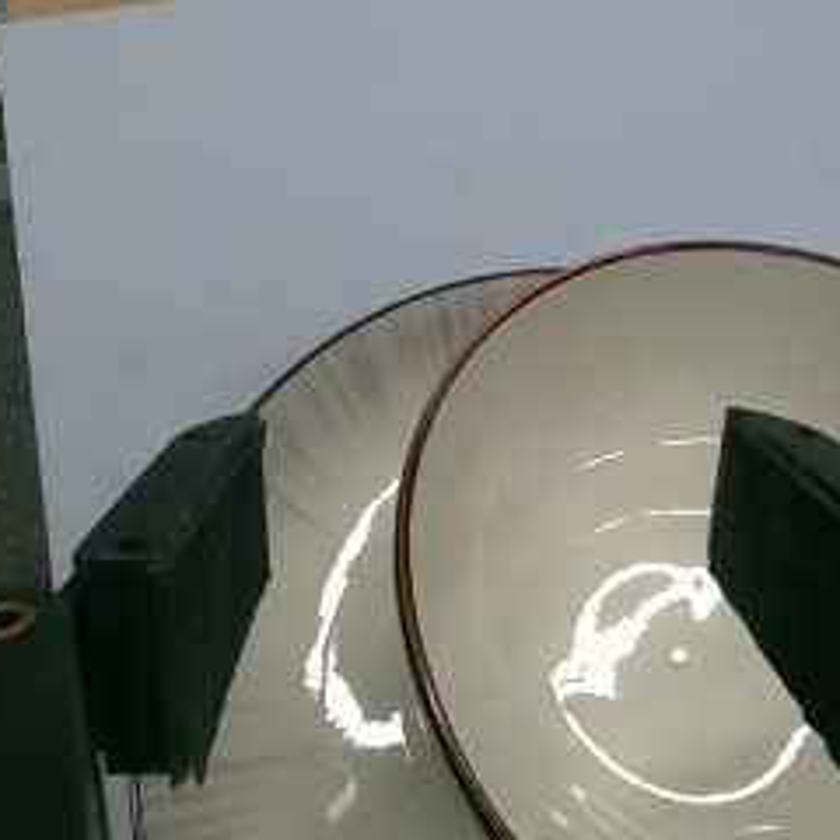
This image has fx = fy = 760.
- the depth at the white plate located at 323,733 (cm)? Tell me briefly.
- Looks like 14.9 centimeters.
